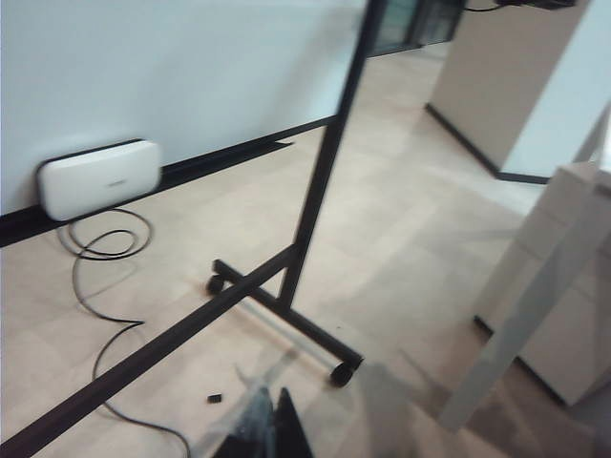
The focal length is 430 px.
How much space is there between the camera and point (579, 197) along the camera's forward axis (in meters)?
1.103

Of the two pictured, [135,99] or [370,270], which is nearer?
[135,99]

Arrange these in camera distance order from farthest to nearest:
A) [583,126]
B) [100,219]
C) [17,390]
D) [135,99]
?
1. [583,126]
2. [100,219]
3. [17,390]
4. [135,99]

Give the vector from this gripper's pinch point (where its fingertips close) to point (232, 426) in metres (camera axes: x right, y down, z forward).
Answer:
(-0.179, 0.416, 0.912)

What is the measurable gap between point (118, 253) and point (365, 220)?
3.274 feet

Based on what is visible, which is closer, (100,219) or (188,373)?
(188,373)

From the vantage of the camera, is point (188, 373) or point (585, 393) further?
point (585, 393)

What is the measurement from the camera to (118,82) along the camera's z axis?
0.441 metres

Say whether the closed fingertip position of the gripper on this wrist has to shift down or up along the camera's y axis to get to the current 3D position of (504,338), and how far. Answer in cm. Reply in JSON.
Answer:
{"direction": "down", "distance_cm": 20.0}

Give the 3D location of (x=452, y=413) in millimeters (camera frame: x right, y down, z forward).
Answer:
(356, 473, 1121)

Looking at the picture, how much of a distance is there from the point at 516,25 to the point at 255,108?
2455 mm

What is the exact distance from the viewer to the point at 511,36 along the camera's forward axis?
8.337 feet

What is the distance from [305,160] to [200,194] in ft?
2.240

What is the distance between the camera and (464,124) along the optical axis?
2939mm

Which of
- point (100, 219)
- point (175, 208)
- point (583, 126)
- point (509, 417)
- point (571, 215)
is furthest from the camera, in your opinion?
point (583, 126)

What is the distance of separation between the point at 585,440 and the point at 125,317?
1315 millimetres

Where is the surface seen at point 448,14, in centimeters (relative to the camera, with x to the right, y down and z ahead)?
(145.1, -232.6, 470.3)

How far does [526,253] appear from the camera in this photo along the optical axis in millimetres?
1270

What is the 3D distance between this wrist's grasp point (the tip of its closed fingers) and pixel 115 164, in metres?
0.419

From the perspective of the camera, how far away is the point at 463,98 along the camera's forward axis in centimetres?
296.0

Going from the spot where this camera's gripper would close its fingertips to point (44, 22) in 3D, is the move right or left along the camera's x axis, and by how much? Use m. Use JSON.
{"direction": "left", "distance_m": 0.212}

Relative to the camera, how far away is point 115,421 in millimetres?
958

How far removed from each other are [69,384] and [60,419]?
43.8 centimetres

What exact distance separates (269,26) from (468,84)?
8.768 ft

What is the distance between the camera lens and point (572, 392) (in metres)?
1.247

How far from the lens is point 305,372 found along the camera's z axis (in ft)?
3.853

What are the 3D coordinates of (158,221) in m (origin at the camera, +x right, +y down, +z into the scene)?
(-0.560, -0.030, 1.562)
